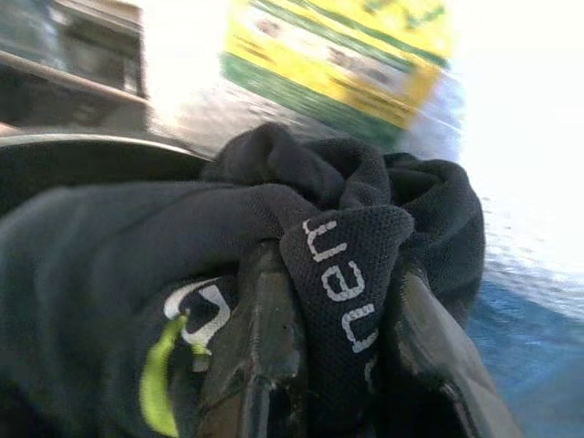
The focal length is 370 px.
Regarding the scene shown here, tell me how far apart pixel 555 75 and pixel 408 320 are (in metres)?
0.110

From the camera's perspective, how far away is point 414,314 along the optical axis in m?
0.064

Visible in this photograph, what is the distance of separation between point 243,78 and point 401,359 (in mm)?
143

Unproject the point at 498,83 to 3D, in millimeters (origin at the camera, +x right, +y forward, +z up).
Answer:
(71, 129, 47)

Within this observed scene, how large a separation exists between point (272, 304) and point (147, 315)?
65 millimetres

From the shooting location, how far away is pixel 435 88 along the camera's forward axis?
0.137 metres

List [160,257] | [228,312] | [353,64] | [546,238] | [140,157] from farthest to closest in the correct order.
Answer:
[140,157], [546,238], [353,64], [160,257], [228,312]

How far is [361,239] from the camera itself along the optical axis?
7.1cm

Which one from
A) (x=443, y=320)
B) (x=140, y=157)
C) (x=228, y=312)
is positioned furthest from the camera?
(x=140, y=157)

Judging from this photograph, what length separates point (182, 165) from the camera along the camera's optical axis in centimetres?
22.4

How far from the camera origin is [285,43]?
0.144 metres

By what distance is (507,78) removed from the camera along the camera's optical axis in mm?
128

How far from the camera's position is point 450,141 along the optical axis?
0.507 ft

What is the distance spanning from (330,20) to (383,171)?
5.8 centimetres

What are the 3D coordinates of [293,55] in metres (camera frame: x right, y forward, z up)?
(-0.001, 0.146, 0.064)

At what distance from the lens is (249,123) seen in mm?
190

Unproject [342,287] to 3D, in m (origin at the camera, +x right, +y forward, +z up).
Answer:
(0.009, 0.068, -0.013)

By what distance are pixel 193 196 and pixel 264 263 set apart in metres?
0.048

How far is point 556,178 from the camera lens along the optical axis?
0.153 meters

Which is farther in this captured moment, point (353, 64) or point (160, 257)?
point (353, 64)

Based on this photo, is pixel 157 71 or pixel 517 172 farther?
pixel 157 71

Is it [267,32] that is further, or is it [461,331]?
[267,32]
